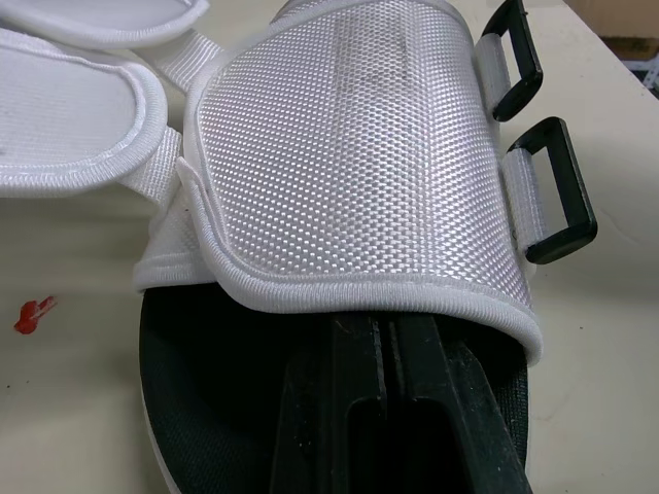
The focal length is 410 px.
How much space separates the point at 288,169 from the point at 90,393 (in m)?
0.08

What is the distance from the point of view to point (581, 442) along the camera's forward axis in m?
0.10

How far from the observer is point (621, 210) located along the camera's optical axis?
0.16 metres

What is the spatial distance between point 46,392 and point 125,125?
7.5 cm

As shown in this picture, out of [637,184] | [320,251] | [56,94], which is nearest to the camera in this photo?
[320,251]

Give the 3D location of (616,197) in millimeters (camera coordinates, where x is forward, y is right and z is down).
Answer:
(162, 114, -20)

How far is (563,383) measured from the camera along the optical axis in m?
0.11

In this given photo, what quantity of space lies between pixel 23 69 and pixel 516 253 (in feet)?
0.41

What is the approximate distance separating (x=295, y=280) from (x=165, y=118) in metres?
0.06

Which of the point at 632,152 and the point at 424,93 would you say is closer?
the point at 424,93

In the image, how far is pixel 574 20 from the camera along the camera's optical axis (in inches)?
11.45

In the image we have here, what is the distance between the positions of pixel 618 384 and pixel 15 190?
15.1 cm

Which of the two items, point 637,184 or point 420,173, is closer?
point 420,173

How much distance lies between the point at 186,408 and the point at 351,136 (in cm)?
7.4

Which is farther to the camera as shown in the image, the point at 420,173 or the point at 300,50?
the point at 300,50

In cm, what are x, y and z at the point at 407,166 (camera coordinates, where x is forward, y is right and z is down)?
(8.7, 1.6, -1.7)

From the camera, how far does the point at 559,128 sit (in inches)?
3.84

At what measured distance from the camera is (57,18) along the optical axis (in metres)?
0.10

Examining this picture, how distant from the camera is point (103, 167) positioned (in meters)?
0.09

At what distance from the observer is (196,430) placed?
3.65 inches

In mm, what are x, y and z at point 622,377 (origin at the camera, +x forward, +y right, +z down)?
(110, 79, 36)

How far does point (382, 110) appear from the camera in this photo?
9.6 cm

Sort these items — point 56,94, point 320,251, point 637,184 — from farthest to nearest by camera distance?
point 637,184, point 56,94, point 320,251
